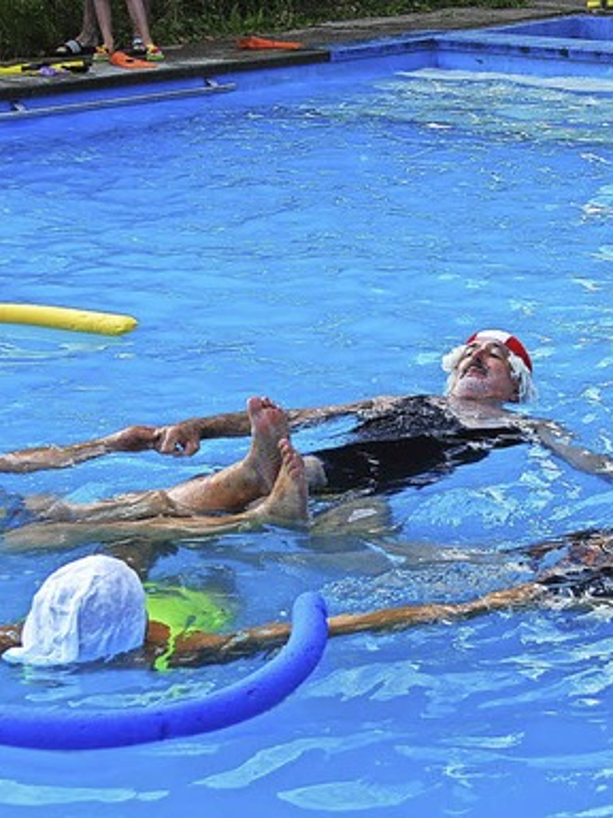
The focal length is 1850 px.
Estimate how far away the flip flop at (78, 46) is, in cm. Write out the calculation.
Opposite edges: (56, 47), (96, 47)
True size ≈ 36.2 cm
Apparent size = 96 − 56 = 40 px
Depth = focal length × true size / apparent size = 1850 × 36.2 / 40 = 1674.2 cm
